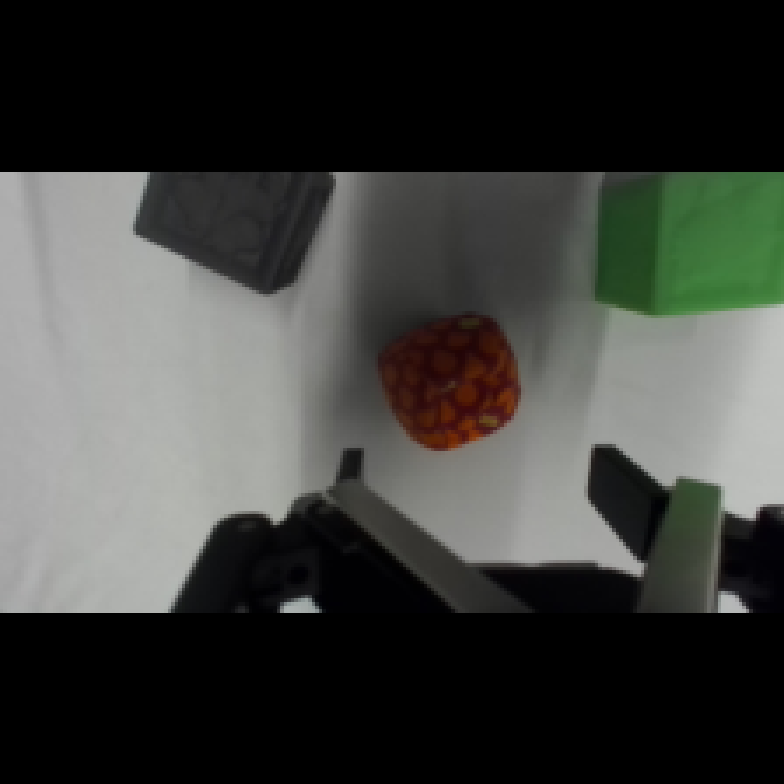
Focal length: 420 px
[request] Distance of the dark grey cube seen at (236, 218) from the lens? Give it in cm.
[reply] Approximately 16.2 centimeters.
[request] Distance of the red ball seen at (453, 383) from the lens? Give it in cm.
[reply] Approximately 18.8 centimeters.
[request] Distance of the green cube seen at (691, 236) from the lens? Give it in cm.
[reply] Approximately 17.0 centimeters.
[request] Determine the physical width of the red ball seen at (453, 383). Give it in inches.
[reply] The red ball seen at (453, 383): about 2.5 inches.
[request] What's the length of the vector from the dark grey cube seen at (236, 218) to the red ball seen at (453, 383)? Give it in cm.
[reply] About 11.0 centimeters.
